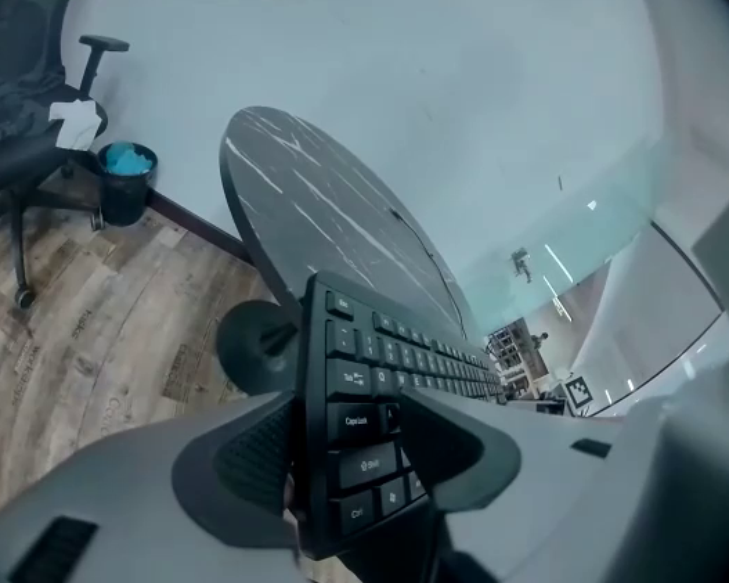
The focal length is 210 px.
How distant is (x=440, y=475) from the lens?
0.06 metres

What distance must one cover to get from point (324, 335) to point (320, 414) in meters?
0.04

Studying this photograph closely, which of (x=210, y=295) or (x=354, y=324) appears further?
(x=210, y=295)

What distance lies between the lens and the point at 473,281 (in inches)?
48.47

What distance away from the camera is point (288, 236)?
0.15 m

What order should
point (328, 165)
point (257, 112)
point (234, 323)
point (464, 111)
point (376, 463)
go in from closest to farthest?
point (376, 463) < point (257, 112) < point (328, 165) < point (464, 111) < point (234, 323)

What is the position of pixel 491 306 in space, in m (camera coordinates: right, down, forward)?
(0.960, 0.113, 1.457)

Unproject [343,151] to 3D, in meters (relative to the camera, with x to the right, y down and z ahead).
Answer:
(-0.056, -0.413, 0.546)

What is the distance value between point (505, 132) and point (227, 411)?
1.06 meters

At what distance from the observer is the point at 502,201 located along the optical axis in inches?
33.36

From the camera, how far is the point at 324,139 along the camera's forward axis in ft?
1.52

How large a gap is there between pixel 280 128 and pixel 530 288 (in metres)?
1.75

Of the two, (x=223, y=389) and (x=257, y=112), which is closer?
(x=257, y=112)

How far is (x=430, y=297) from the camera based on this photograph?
1.213 ft

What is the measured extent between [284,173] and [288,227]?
9.2cm

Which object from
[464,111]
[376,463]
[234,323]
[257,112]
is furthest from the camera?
[234,323]

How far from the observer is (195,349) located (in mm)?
610

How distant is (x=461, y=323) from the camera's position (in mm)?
467

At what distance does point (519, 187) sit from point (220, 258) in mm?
1461

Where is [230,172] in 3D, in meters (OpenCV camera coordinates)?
(-0.105, -0.096, 0.134)

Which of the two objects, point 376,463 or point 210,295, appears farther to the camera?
point 210,295

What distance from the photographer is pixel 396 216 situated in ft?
1.74

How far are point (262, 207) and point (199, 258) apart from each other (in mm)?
945
